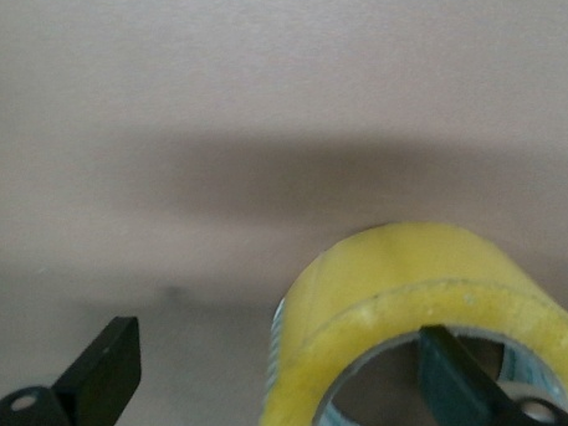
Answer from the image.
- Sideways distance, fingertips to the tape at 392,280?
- It's 3.2 cm right.
